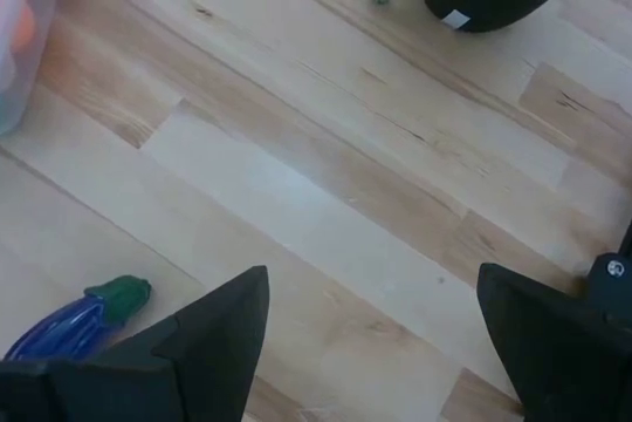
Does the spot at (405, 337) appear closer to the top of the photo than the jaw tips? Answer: No.
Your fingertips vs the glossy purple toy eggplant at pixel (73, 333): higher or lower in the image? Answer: In the image, the fingertips appear higher than the glossy purple toy eggplant at pixel (73, 333).
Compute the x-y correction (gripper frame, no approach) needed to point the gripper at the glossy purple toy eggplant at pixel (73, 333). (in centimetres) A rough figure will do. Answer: Move the gripper 14 cm left and 6 cm down.
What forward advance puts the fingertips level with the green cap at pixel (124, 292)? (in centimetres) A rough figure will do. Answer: Still 7 cm.
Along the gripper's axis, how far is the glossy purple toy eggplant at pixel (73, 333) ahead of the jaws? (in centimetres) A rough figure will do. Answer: 5 cm ahead.
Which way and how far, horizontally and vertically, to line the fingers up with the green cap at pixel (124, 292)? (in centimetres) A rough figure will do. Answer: You'd go 12 cm left and 5 cm down.
